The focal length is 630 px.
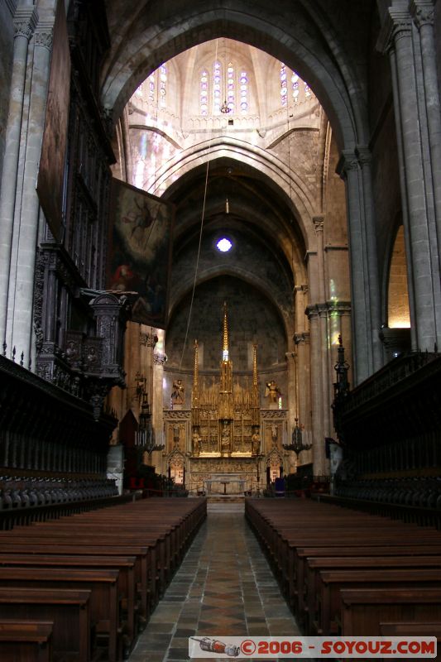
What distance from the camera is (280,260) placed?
3559 centimetres

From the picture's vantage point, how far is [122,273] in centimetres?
1828

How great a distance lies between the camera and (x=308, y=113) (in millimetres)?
27094

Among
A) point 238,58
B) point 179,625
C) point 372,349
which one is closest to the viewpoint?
point 179,625

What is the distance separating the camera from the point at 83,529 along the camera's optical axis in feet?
19.0

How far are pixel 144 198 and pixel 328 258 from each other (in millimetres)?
9262

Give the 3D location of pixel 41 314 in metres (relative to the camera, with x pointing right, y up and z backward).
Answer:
(-3.31, 0.30, -11.62)

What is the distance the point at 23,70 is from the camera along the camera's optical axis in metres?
11.4

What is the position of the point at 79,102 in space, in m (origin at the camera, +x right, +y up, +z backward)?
(-3.47, 5.64, -15.45)

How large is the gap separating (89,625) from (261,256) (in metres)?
35.2

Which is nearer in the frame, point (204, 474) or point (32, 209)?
point (32, 209)

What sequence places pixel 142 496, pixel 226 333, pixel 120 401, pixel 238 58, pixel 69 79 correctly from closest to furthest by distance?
1. pixel 69 79
2. pixel 142 496
3. pixel 120 401
4. pixel 238 58
5. pixel 226 333

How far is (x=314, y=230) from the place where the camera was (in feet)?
85.7

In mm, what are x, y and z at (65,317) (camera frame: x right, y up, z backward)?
(-3331, 294, -13500)

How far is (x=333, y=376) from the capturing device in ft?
77.9

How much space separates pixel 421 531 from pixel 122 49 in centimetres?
1762

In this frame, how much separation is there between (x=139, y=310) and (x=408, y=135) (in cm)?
954

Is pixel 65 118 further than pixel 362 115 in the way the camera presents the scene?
No

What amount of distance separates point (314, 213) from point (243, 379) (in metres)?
14.7

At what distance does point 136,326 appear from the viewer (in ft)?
89.0

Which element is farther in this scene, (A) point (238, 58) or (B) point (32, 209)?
(A) point (238, 58)

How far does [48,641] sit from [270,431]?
32.8 m

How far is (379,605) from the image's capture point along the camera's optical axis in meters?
2.72
